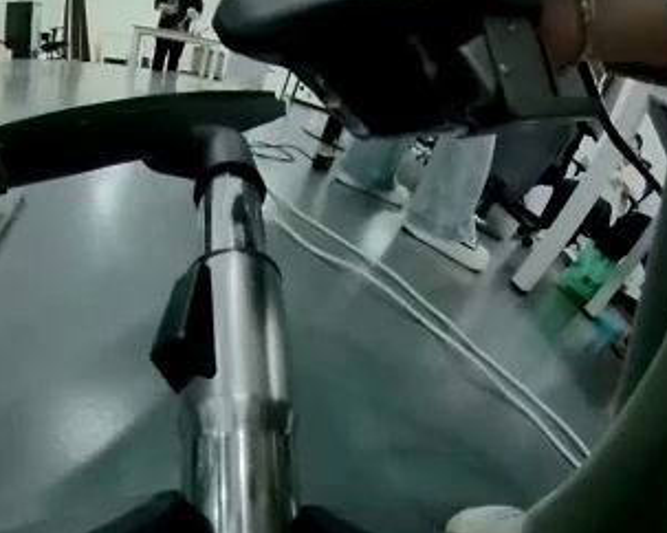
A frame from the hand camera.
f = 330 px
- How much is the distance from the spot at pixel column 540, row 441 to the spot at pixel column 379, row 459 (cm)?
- 31.1 centimeters.
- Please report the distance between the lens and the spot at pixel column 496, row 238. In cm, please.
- 158.4 centimeters.
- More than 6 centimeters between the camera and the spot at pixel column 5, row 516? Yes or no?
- Yes.
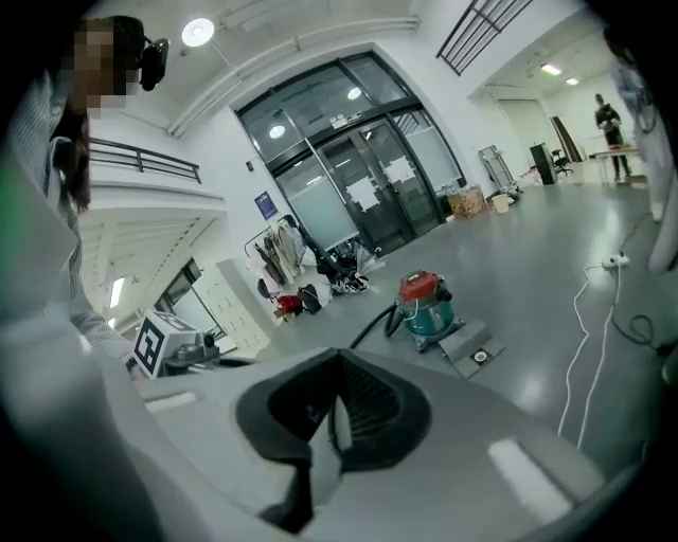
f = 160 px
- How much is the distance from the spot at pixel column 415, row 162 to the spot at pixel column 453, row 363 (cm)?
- 346.9 centimeters.
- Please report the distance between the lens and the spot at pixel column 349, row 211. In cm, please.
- 298.0 centimeters.
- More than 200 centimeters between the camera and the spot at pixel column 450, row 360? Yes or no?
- No.
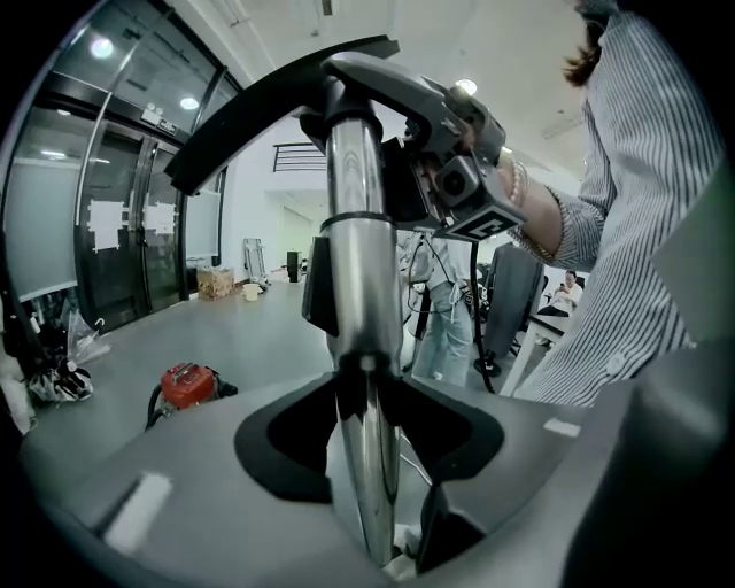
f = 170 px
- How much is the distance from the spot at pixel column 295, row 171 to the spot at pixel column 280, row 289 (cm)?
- 310.3 centimeters.
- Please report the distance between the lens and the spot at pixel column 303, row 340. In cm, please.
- 178.7 centimeters.
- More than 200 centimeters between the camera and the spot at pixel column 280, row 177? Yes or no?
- Yes.
